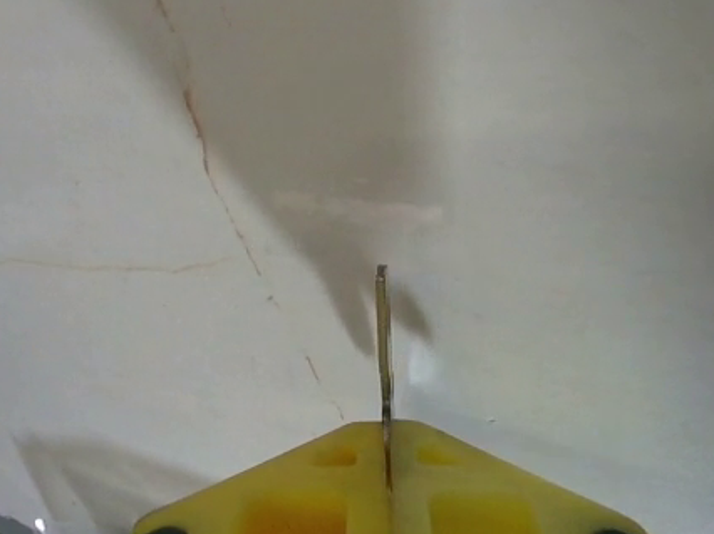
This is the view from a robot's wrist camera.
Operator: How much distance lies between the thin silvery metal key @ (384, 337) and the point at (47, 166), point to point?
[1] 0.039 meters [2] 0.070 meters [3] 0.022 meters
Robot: 2
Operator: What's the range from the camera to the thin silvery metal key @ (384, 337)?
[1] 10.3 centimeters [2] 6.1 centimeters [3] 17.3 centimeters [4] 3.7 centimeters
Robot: 1
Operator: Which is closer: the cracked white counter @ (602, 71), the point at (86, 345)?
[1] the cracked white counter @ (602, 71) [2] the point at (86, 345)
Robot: 1
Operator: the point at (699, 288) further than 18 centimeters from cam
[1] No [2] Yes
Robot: 1
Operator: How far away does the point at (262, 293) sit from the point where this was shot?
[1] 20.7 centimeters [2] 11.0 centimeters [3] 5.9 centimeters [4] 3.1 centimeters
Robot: 2
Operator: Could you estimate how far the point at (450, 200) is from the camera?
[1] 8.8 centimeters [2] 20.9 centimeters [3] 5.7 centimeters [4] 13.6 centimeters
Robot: 1
